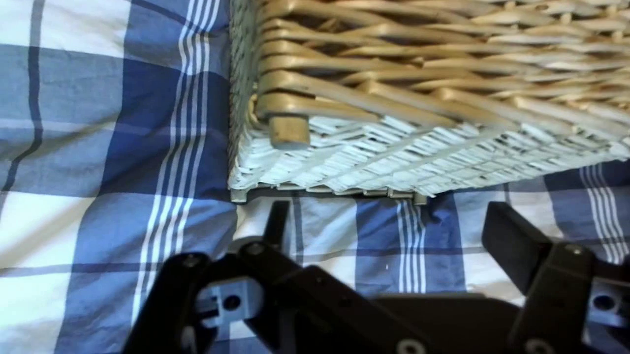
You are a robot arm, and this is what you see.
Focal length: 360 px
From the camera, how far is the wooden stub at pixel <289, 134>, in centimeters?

15.6 cm

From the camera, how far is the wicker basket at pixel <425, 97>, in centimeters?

17.1 cm

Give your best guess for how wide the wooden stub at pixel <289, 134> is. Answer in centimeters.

1.7 cm

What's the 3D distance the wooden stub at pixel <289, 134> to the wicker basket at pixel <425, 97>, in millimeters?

68 mm

